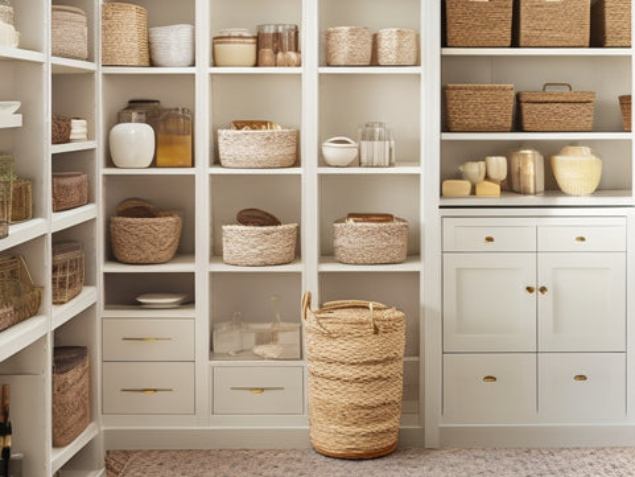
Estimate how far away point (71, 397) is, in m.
3.229
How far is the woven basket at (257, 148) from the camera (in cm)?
369.9
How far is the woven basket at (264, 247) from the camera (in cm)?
368.2
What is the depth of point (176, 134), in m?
3.754
